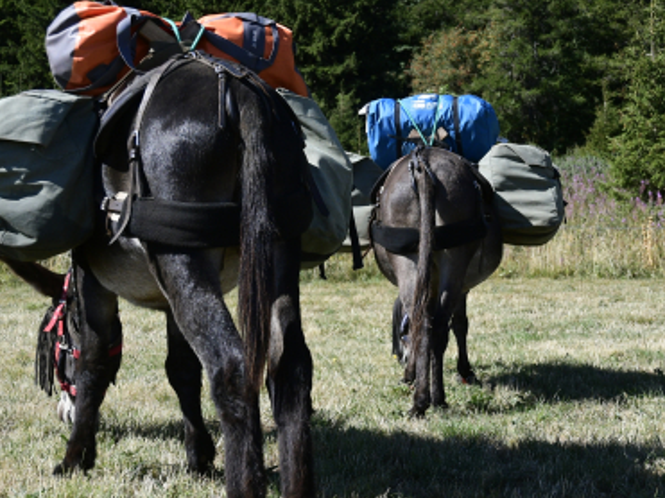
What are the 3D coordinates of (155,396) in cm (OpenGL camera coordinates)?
(-117, -98, -620)

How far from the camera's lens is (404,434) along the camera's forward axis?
5.11 m

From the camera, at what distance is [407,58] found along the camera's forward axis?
158ft

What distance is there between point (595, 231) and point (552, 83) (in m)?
28.0

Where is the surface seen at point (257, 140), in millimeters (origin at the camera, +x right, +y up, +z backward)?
(-247, 360, -3044)

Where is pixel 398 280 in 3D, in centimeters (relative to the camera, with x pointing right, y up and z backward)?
(45, -21, -613)

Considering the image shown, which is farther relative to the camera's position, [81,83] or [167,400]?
[167,400]

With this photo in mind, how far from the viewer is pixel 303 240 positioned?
148 inches

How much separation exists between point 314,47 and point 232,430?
41.8 meters

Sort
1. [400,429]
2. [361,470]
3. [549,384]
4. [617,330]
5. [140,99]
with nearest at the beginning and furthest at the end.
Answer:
[140,99], [361,470], [400,429], [549,384], [617,330]

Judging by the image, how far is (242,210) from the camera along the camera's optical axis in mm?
3010

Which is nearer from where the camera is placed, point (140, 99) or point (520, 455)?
point (140, 99)

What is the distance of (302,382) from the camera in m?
2.99

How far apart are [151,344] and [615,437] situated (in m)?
4.77

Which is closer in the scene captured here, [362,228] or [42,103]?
[42,103]

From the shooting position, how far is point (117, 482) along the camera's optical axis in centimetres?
403

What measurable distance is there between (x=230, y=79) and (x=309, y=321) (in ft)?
23.4

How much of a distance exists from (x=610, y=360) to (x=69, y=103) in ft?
17.3

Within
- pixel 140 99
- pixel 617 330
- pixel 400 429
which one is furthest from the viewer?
pixel 617 330

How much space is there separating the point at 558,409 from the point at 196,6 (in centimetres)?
4379

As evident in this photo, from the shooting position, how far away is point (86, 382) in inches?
169

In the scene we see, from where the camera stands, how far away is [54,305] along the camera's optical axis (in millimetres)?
5453

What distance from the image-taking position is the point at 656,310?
34.0 ft
